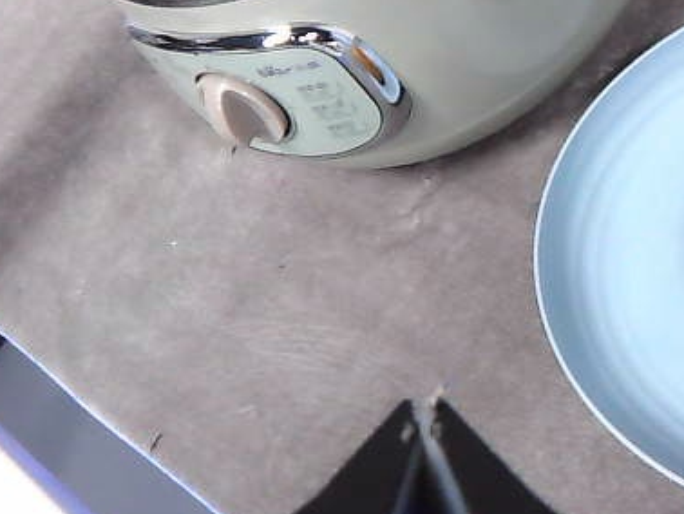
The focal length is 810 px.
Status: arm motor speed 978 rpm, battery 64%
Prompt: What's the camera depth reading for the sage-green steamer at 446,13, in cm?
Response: approximately 28.6 cm

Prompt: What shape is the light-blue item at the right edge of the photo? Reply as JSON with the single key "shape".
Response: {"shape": "round"}

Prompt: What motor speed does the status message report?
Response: 978 rpm

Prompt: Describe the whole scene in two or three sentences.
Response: A pale green appliance with a control knob and shiny trim sits at the top of a greyish-brown surface, and part of a light-blue plate is visible on the right. The dark tips of a gripper reach in from the bottom edge. The surface has a few small specks and marks, and its edge shows at the lower left.

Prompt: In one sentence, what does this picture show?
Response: It shows a gripper's view of a greyish-brown surface holding a pale green kitchen appliance with a knob and a light-blue plate.

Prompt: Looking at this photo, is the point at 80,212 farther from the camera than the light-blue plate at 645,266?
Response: yes

